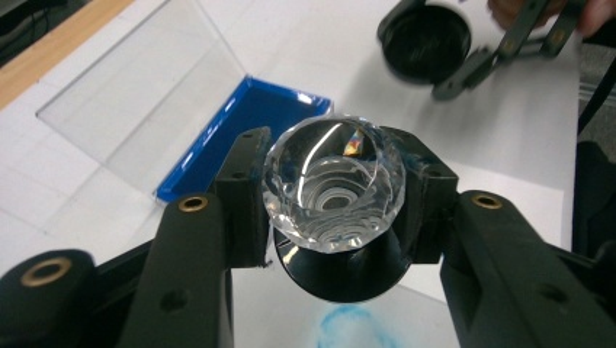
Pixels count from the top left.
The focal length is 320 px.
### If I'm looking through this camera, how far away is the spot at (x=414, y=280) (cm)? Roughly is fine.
20 cm

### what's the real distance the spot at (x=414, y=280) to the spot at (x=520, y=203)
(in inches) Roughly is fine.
4 in

